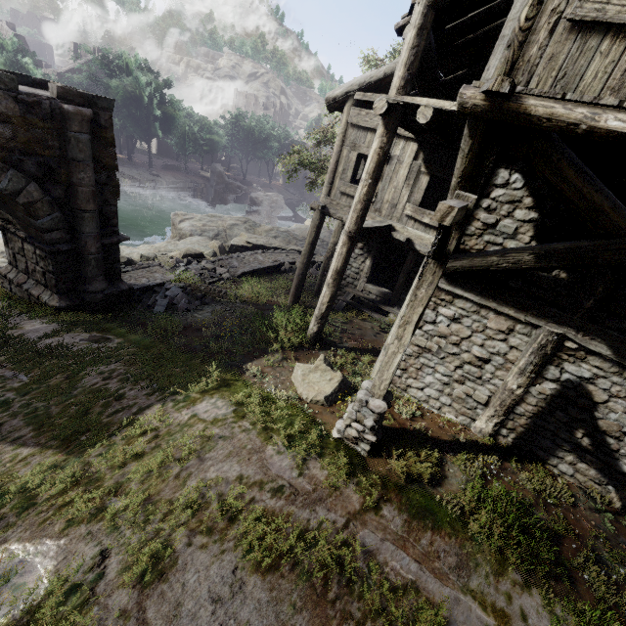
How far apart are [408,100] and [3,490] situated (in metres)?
9.16

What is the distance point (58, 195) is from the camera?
26.5 feet

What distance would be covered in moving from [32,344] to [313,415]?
663 centimetres

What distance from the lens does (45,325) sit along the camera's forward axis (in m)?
8.16

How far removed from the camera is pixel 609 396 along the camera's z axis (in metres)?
5.60

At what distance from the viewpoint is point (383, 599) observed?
12.5ft

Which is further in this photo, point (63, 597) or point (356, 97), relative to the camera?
point (356, 97)

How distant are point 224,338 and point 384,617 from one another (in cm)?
712

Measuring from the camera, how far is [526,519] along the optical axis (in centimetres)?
504

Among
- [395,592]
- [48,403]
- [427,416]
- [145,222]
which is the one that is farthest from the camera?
[145,222]

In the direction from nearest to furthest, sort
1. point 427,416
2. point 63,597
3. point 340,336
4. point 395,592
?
point 63,597
point 395,592
point 427,416
point 340,336

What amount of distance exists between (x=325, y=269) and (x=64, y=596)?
478 inches

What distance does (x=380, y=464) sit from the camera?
5.86 m

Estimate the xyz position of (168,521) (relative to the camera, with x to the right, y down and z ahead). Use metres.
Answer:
(-1.92, 2.79, 4.18)

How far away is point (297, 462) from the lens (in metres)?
5.21

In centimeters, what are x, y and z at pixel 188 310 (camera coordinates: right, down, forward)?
(-441, -9, 1108)

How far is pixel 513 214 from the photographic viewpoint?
5812mm

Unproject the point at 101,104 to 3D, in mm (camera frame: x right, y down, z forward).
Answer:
(-5476, -5400, 8094)

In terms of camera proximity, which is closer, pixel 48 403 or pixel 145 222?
pixel 48 403

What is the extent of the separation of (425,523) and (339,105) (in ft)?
35.5

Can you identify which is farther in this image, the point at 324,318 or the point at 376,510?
the point at 324,318

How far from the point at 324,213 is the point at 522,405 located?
26.2ft

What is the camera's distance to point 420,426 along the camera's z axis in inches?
274
